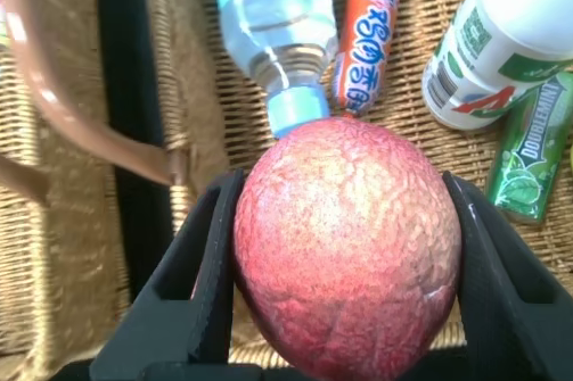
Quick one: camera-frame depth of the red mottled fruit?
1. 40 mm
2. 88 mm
2
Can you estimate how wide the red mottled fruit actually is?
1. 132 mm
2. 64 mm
2
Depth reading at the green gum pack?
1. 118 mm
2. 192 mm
2
